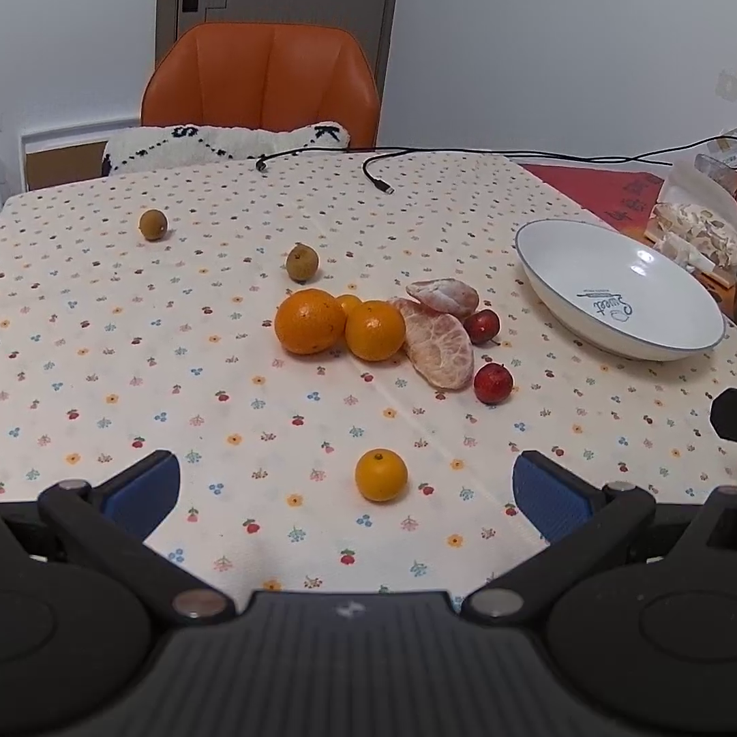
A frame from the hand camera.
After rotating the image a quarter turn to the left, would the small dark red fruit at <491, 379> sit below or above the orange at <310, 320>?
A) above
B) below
A) above
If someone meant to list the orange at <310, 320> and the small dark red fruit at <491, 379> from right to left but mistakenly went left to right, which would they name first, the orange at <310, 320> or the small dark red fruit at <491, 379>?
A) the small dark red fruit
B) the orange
B) the orange
